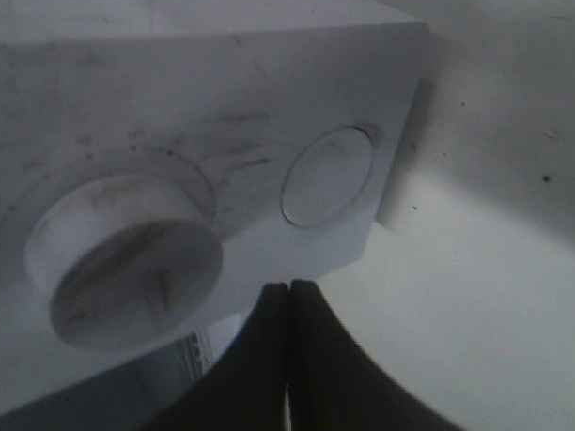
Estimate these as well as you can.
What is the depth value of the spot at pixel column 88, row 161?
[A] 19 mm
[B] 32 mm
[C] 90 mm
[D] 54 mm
C

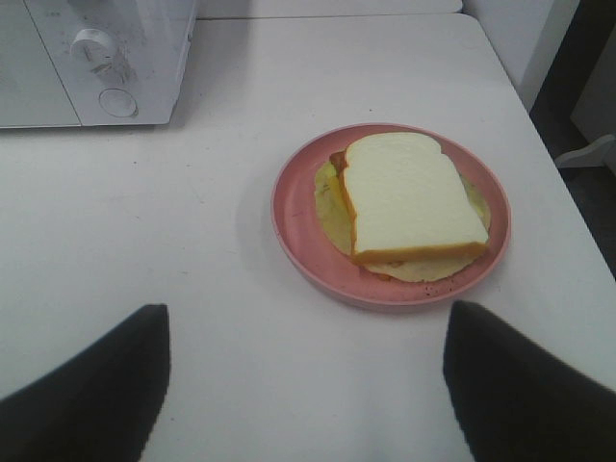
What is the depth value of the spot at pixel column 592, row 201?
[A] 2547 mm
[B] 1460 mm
B

